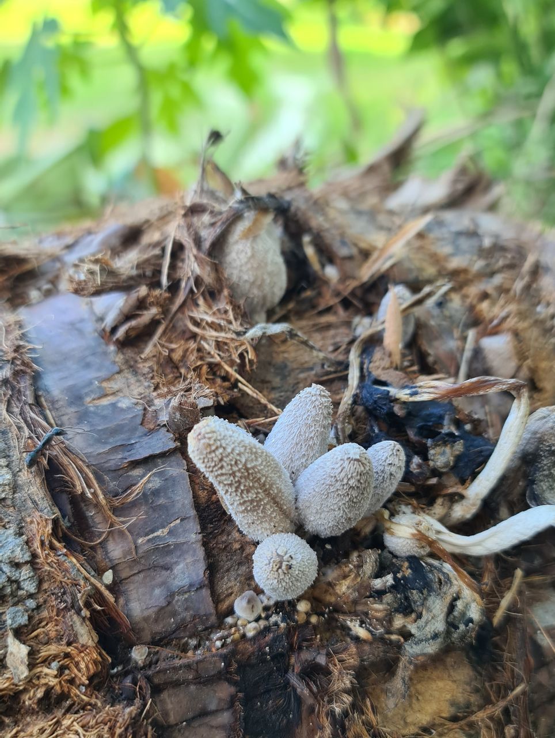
**How far away from the viewer does the mushroom stem located at (502, 444) sit?
A: 28.9 cm
B: 15.6 cm**
B

**In the actual world, the mushroom stem located at (502, 444) is how far from the round mushroom cap located at (284, 565)?
A: 4.4 cm
B: 6.4 cm**
B

**Kindly provide the distance between the curved dry stalk located at (476, 540) and the spiny mushroom cap located at (244, 477).
A: 1.8 cm
B: 3.3 cm
C: 6.1 cm**
C

**So which is further, the spot at (160, 299) or the curved dry stalk located at (476, 540)?
A: the spot at (160, 299)
B: the curved dry stalk located at (476, 540)**
A

**Is it the case that the round mushroom cap located at (284, 565) lies farther from the camera than the spot at (204, 338)?
A: No
B: Yes**
A

**Less than 20 cm from the camera: is that where the spot at (455, 606) is?
A: No
B: Yes**
B

